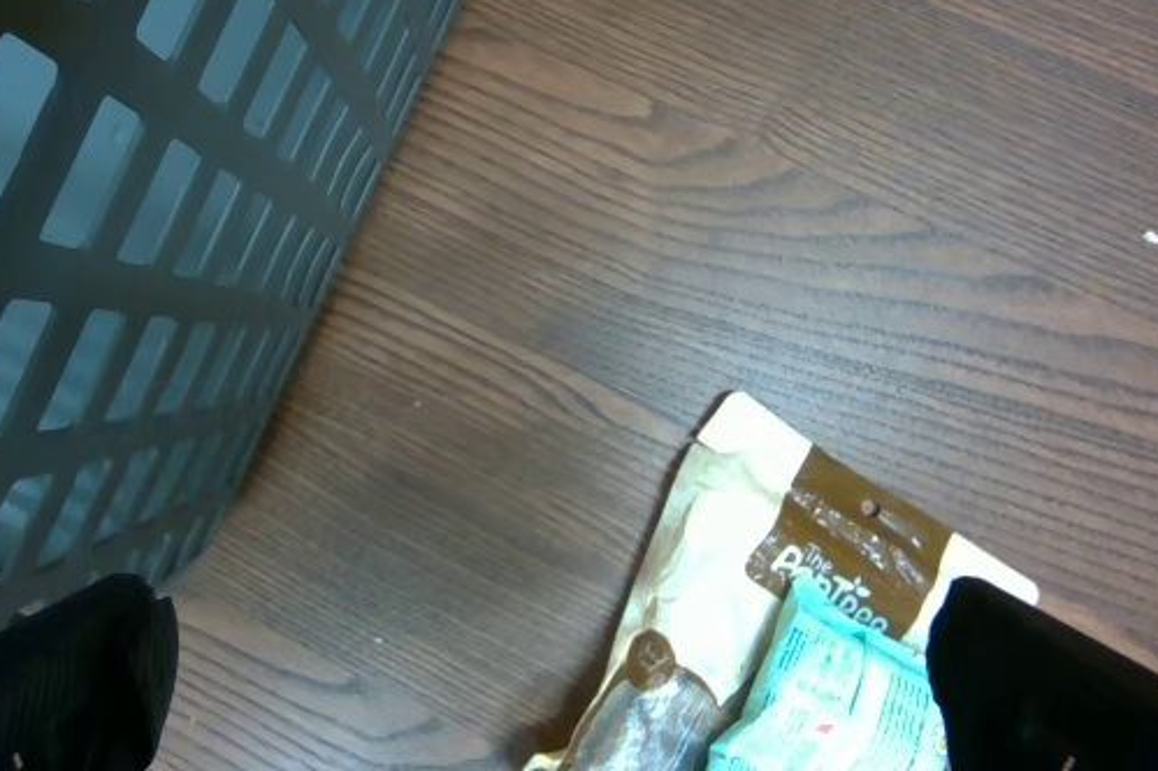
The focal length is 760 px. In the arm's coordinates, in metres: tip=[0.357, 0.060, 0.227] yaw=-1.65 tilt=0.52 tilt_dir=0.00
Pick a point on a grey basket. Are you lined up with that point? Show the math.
Grey basket: pixel (45, 444)
Where the gripper would land: (547, 465)
Offset right in the picture ≈ -0.106 m
Offset up in the picture ≈ 0.018 m
Picture right, in the arm's axes = (cos(yaw), sin(yaw)) = (cos(-1.65), sin(-1.65)) = (-0.079, -0.997)
Picture up, in the arm's axes = (-sin(yaw), cos(yaw)) = (0.997, -0.079)
Move = offset right × picture right + offset up × picture up = -0.106 × (-0.079, -0.997) + 0.018 × (0.997, -0.079) = (0.026, 0.104) m
Target = tip + move = (0.357, 0.060) + (0.026, 0.104) = (0.383, 0.164) m
Length of the move = √(0.026² + 0.104²) = 0.107 m
Lined up (within 0.02 m)? 0.107 ≥ 0.02, so no
